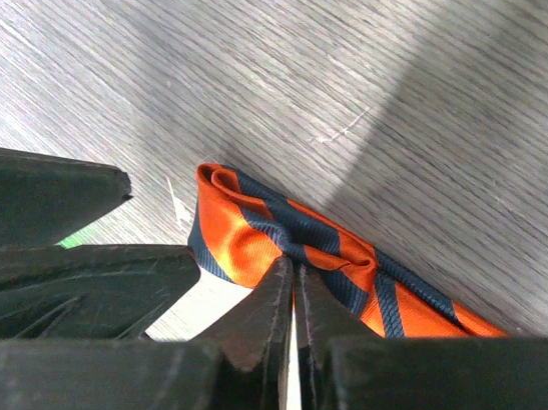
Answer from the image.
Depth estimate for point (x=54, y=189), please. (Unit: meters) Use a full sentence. Point (x=54, y=189) lies at roughly 0.149 m from the camera.
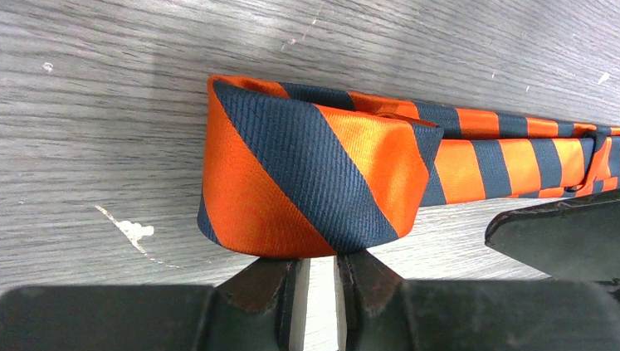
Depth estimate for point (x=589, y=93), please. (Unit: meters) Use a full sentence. Point (x=589, y=93) lies at roughly 0.224 m from the camera.
